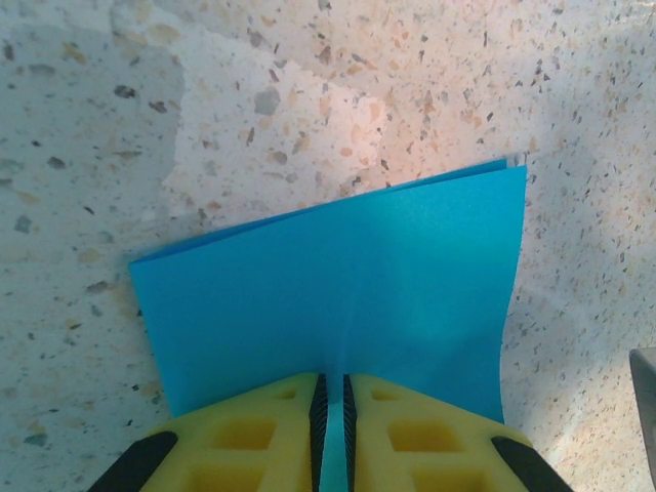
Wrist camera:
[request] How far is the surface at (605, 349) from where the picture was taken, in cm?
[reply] 17.0 centimeters
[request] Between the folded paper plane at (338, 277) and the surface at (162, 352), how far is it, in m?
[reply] 0.037 meters
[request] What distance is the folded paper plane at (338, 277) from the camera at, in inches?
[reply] 3.4 inches
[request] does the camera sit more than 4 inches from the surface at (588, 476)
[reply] Yep
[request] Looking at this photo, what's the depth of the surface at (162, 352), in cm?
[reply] 7.1 centimeters
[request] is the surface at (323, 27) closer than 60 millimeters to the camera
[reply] Nope
